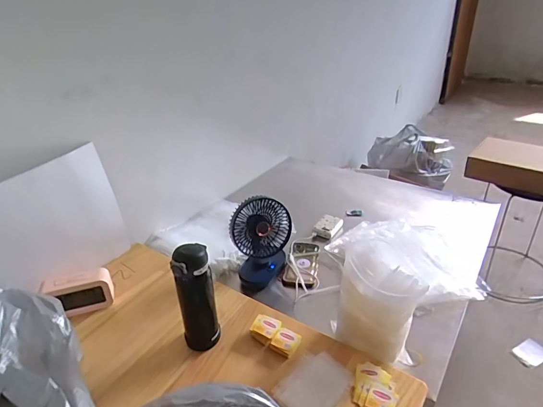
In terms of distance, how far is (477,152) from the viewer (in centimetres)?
153.7

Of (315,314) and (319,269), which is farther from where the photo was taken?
(319,269)

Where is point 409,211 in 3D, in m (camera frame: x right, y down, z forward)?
(0.522, 0.032, 1.448)

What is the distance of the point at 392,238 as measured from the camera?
1076 millimetres

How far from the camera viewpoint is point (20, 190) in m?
0.773

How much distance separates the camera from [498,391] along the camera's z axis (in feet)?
3.835

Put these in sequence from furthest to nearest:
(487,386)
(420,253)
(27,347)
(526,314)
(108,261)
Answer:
(526,314) > (487,386) > (420,253) > (108,261) > (27,347)

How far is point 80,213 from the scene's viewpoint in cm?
88.8

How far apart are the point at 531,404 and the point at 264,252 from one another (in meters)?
0.933

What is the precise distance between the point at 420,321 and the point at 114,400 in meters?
0.624

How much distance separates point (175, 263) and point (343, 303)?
322 millimetres

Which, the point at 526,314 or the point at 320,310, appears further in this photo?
the point at 526,314

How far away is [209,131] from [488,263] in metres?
1.273

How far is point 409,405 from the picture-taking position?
2.023ft

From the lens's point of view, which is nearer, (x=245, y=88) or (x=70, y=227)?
(x=70, y=227)

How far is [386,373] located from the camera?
0.667 metres

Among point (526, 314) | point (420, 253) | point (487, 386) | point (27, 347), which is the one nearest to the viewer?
point (27, 347)

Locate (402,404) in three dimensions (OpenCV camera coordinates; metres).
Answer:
(0.211, 0.326, 0.618)

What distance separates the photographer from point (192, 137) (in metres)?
1.480

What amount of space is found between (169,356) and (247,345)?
14.7 cm

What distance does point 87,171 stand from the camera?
87.6 cm

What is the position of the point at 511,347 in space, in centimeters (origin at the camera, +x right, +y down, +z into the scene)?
(82.4, 49.6, 131.4)

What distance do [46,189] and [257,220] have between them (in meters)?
0.473
